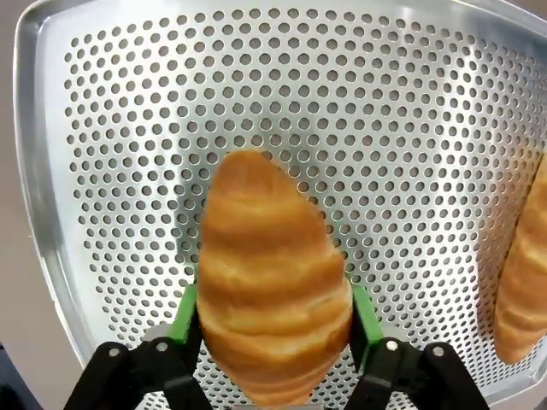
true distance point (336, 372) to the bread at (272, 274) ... 112mm
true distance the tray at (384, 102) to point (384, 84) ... 8mm
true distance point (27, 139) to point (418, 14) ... 201mm
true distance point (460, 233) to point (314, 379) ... 107mm
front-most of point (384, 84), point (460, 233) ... point (384, 84)
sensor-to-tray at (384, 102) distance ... 126mm
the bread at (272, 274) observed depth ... 108mm
